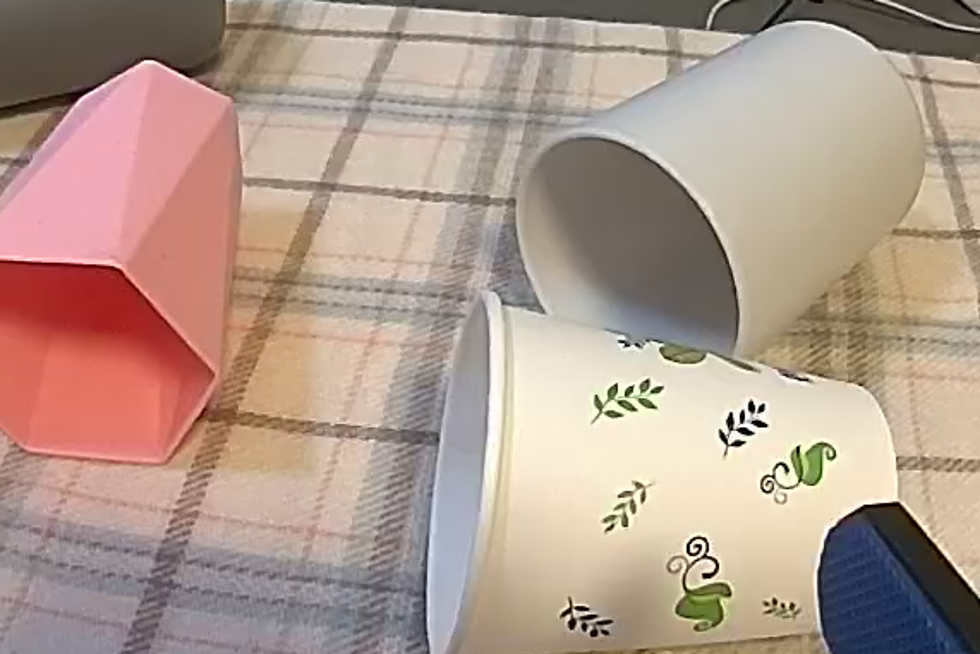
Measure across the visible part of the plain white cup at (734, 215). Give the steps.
Actual span ≈ 6.4 cm
Edge pixels: (667, 82), (789, 324)
Span in the image = √((789 − 667)² + (324 − 82)²) = 271 px
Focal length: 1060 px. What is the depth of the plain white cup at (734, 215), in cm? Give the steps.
Distance from the camera = focal length × actual span ÷ span in the image = 1060 × 6.4 ÷ 271 = 25.0 cm
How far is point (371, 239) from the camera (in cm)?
30.7
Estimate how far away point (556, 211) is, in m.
0.268
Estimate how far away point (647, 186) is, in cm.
24.8
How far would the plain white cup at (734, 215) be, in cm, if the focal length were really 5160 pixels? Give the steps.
Distance from the camera = focal length × actual span ÷ span in the image = 5160 × 6.4 ÷ 271 = 121.9 cm
